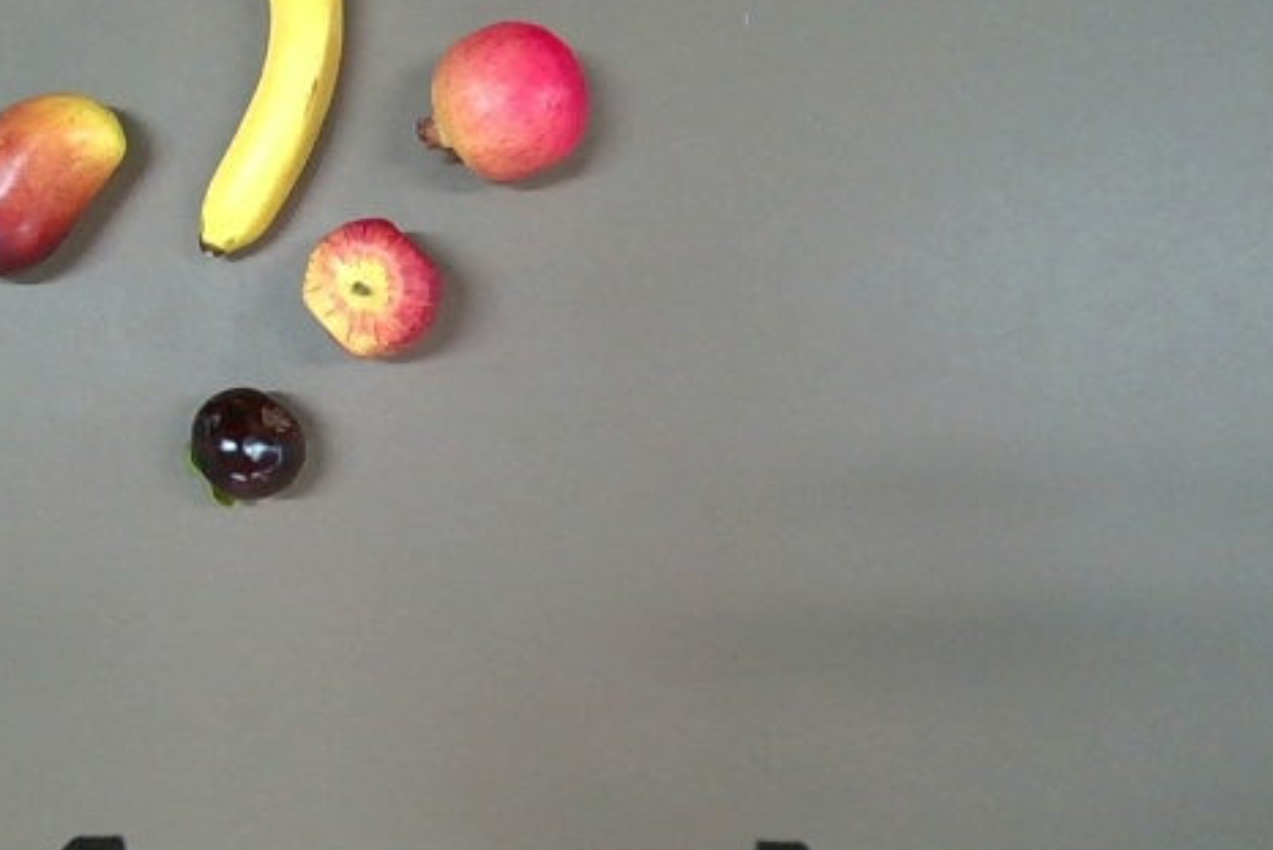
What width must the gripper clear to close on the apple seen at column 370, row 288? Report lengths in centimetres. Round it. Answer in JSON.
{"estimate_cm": 7}
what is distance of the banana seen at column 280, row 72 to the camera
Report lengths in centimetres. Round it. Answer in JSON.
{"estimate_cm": 54}
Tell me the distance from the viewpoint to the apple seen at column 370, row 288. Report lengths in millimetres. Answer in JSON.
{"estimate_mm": 527}
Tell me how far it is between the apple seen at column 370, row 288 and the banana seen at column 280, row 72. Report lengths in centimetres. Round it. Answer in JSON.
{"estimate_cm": 13}
